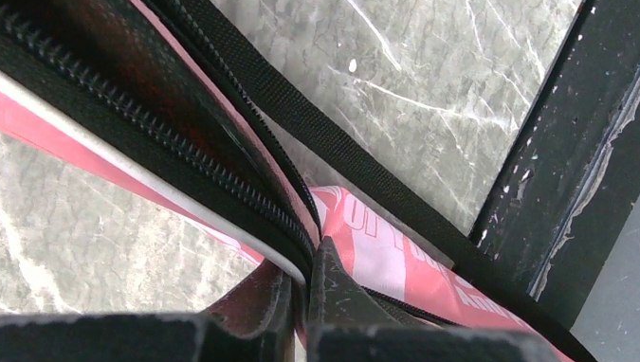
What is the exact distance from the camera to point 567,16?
11.49 inches

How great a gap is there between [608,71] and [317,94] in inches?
8.80

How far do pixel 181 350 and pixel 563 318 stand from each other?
1.239ft

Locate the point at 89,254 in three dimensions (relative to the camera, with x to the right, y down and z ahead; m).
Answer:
(-0.142, 0.045, 0.252)

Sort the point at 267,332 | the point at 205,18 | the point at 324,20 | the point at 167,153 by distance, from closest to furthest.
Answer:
1. the point at 267,332
2. the point at 167,153
3. the point at 205,18
4. the point at 324,20

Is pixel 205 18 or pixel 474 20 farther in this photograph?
pixel 474 20

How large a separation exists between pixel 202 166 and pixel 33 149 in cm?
20.0

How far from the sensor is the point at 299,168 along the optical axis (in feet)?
0.875

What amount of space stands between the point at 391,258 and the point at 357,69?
123 mm

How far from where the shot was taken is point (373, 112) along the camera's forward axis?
274mm

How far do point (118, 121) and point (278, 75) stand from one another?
0.180 m

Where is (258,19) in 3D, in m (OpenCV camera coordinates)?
(-0.037, -0.097, 0.250)

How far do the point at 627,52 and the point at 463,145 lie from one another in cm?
14.8

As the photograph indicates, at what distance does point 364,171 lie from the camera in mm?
274

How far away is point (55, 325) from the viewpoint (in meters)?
0.034

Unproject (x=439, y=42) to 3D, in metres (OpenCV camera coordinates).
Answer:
(0.080, -0.093, 0.275)

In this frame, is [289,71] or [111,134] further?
[289,71]

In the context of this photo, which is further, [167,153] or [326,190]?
[326,190]

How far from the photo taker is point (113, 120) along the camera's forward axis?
0.267 ft

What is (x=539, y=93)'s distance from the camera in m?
0.297

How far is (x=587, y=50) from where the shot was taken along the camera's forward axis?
298 millimetres

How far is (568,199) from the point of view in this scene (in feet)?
1.030

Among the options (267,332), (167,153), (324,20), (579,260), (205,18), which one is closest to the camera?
(267,332)
